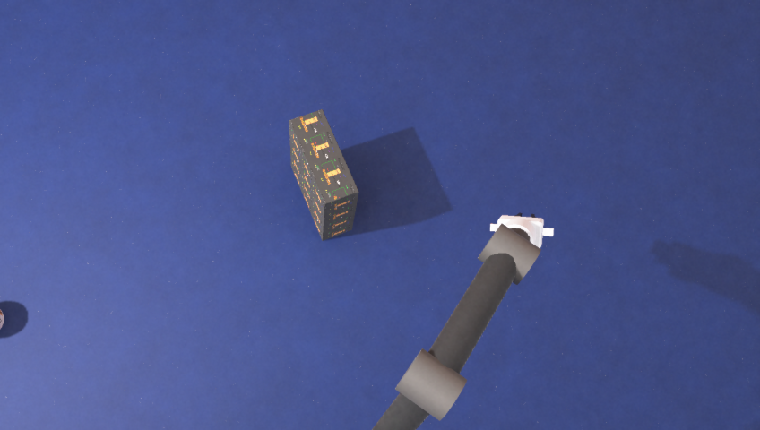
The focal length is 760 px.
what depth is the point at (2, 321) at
1.34 m
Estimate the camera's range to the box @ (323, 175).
1.28 m
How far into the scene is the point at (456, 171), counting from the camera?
1.53 m
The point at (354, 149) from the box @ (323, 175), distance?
0.26 m
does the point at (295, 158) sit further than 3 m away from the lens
No
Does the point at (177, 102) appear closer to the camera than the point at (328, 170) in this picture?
No
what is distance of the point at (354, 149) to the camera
1.53 m
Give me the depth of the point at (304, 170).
1.35 m
